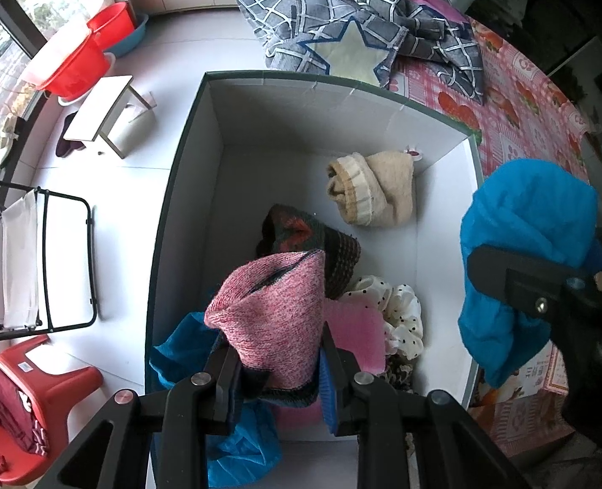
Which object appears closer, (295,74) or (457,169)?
(295,74)

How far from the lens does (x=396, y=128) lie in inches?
7.32

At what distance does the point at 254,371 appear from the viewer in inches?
3.30

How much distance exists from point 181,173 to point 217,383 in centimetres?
11.3

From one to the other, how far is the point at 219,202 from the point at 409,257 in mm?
185

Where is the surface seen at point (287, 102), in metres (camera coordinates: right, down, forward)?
(-0.008, -0.106, 0.172)

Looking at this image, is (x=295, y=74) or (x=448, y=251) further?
(x=448, y=251)

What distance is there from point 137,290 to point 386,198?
79.0 cm

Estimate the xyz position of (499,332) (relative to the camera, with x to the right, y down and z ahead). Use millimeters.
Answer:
(77, 31, 73)

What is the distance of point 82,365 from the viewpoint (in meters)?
0.62

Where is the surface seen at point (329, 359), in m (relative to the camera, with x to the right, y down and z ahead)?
(0.011, 0.042, 0.088)

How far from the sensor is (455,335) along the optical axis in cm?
16.0

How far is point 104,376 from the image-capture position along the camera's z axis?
0.63 metres

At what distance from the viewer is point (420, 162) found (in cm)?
22.4

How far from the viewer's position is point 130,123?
785mm

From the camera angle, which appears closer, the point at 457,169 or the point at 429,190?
the point at 457,169

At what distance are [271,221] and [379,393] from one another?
137mm

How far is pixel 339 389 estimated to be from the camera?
71 millimetres

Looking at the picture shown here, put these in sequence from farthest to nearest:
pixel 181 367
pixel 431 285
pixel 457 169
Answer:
1. pixel 431 285
2. pixel 457 169
3. pixel 181 367

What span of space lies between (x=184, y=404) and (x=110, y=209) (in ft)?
3.07

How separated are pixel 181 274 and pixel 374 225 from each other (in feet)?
0.51

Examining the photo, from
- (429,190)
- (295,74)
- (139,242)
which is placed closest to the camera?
(295,74)

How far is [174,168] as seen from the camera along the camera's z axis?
0.407 ft
